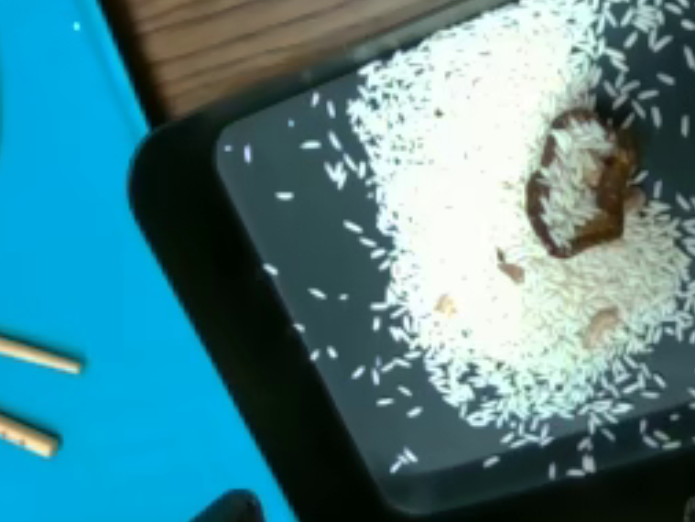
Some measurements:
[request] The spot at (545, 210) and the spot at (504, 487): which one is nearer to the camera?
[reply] spot at (545, 210)
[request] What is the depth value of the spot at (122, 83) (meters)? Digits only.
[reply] 0.304
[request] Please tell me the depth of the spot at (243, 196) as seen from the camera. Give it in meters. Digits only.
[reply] 0.319
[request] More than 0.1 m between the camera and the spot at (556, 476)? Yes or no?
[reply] yes
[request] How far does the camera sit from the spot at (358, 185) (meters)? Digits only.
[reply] 0.304
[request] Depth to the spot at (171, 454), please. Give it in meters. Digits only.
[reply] 0.372
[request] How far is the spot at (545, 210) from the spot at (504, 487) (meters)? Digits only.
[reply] 0.122
